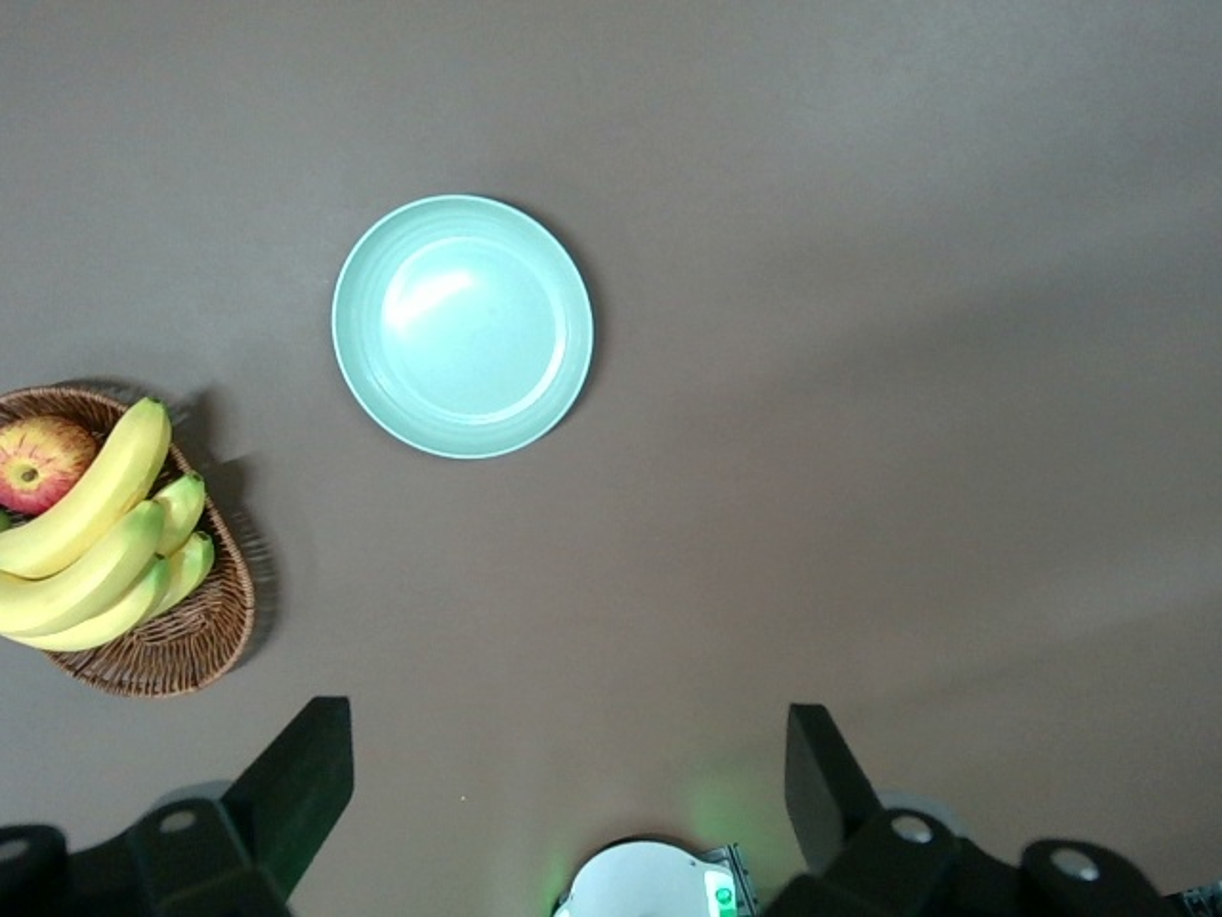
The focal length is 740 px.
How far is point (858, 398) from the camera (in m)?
0.608
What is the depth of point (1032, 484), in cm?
63.2
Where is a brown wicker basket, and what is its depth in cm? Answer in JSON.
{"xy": [176, 654], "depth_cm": 64.9}
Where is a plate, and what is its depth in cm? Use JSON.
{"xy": [461, 310], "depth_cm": 57.9}
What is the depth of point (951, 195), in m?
0.565
